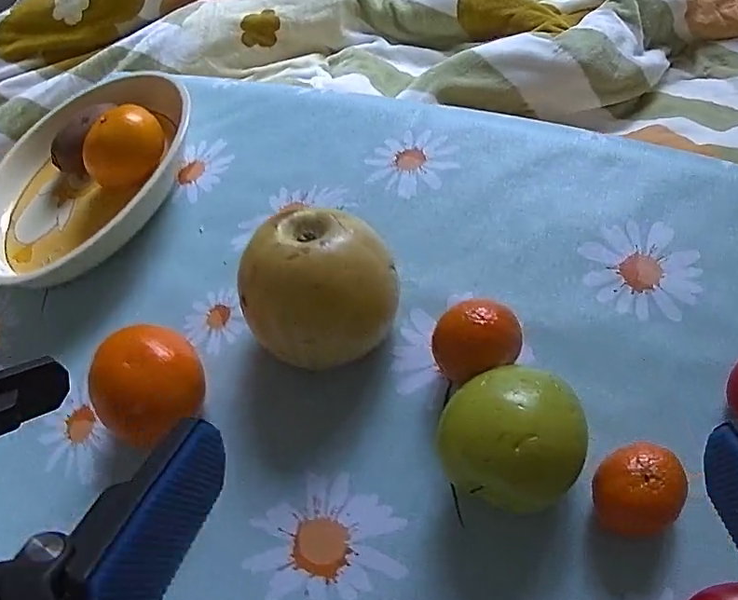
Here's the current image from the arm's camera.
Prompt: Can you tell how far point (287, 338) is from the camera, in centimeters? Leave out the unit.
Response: 23.5

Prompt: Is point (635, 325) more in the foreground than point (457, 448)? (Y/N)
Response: N

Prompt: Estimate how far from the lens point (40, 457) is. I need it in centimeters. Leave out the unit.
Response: 27.6

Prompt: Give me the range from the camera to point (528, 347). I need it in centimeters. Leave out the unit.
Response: 24.8

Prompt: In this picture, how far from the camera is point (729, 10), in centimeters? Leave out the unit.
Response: 59.1

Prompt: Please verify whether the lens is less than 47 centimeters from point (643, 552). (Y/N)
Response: Y

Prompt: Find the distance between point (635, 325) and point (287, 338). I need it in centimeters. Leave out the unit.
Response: 15.4

